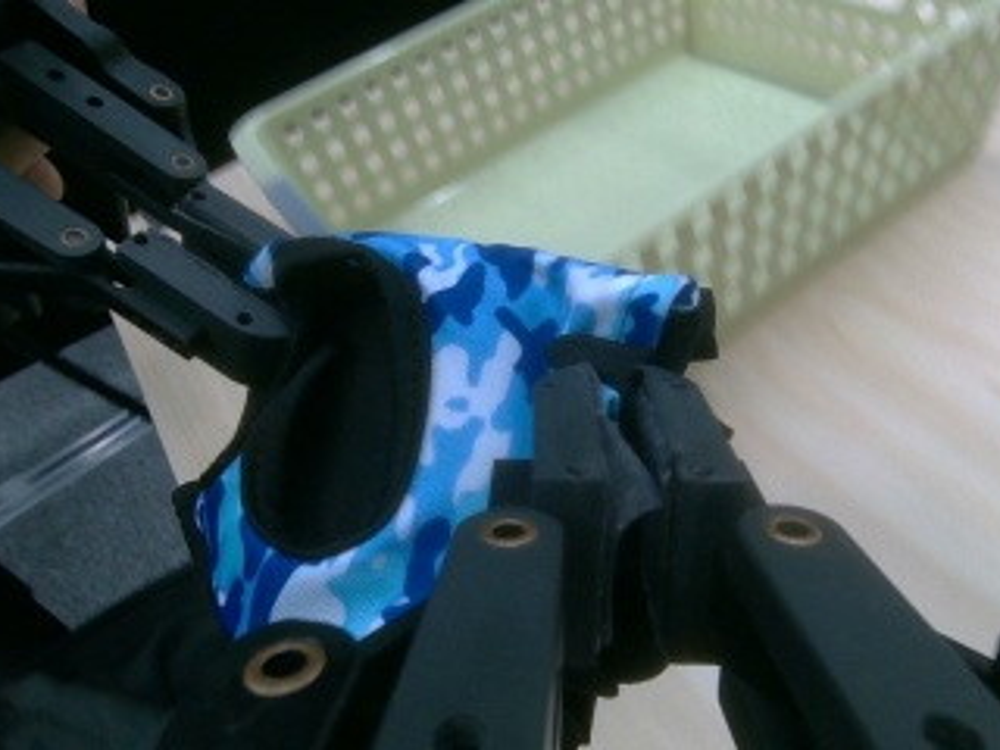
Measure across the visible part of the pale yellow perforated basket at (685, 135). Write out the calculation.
True size ≈ 32.3 cm
Edges: (242, 159), (967, 159)
Size in the image = 967 − 242 = 725 px
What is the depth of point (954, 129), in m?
0.288
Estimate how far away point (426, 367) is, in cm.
9.8
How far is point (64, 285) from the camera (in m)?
0.137
